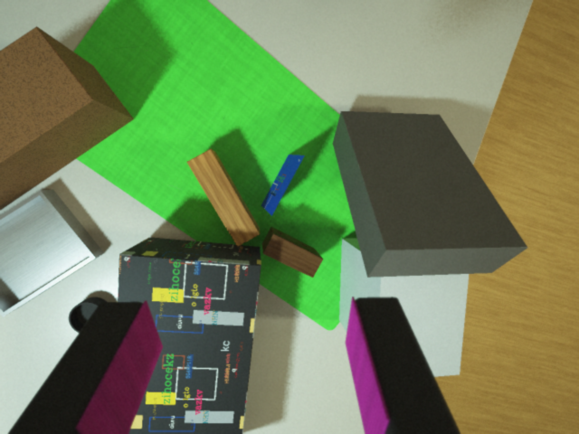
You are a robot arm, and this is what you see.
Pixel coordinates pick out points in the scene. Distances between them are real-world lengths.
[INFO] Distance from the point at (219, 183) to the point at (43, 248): 21.3 cm
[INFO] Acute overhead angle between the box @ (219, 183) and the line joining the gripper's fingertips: 62°
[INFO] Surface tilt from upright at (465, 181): 45°
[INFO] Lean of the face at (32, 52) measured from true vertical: 90°
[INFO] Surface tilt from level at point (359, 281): 90°
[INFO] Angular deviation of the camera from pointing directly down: 10°
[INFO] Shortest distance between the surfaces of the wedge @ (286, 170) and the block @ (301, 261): 2.1 cm
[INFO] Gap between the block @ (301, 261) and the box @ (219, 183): 1.2 cm
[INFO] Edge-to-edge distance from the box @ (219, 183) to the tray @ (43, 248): 14.1 cm
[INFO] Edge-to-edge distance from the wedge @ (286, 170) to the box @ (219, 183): 1.5 cm
